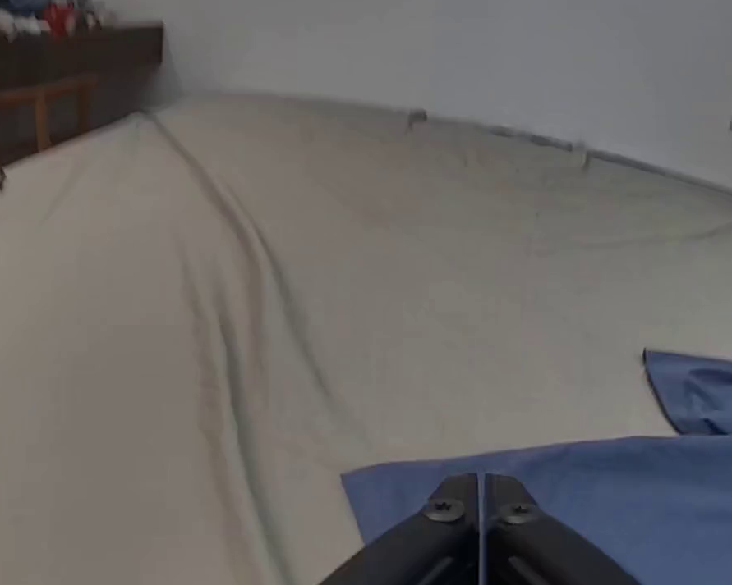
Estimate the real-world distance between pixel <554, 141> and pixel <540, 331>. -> roughly 1.01 m
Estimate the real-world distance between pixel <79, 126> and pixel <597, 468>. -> roughly 1.70 m
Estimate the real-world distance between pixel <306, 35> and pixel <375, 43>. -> roughly 0.22 m
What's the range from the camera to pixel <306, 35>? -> roughly 1.30 m
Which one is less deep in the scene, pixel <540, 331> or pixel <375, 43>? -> pixel <540, 331>
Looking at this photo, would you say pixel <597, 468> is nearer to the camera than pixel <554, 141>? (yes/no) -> yes
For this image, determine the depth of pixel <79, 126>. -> roughly 1.36 m
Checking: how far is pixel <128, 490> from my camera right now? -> roughly 0.27 m
